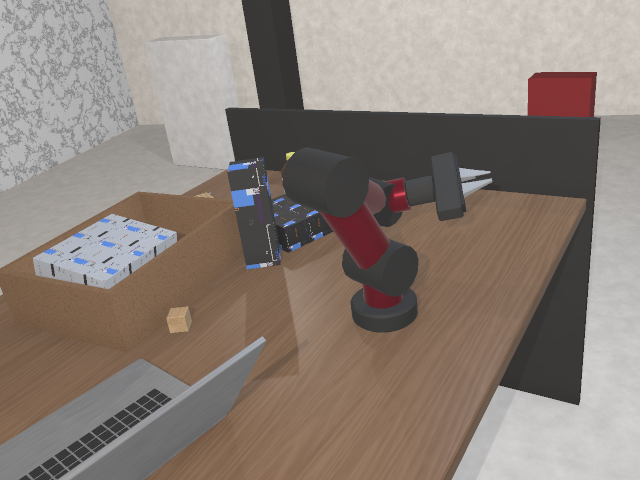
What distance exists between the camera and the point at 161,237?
126.9 centimetres

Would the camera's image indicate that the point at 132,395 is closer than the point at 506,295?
Yes

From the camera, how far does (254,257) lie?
51.15 inches

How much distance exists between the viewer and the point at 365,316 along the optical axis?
1038mm

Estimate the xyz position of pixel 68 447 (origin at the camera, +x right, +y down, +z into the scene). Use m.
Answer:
(-0.353, 0.291, 0.869)

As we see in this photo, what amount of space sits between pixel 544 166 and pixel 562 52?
9.202ft

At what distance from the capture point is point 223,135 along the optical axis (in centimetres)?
382.1

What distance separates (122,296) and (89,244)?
0.218m

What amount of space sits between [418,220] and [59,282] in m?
0.770

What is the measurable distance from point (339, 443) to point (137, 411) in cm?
31.1

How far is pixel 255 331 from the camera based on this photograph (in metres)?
1.096

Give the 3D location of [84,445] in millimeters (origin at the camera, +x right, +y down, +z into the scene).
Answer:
(-331, 289, 870)

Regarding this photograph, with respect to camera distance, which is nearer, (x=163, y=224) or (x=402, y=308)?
(x=402, y=308)

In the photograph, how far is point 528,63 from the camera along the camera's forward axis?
13.095 feet

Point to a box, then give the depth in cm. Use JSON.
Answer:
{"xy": [254, 212], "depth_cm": 125.5}

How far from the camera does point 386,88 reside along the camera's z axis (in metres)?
4.406

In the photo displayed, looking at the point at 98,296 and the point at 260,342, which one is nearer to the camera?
the point at 260,342

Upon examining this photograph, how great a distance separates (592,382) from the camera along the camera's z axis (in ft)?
5.848
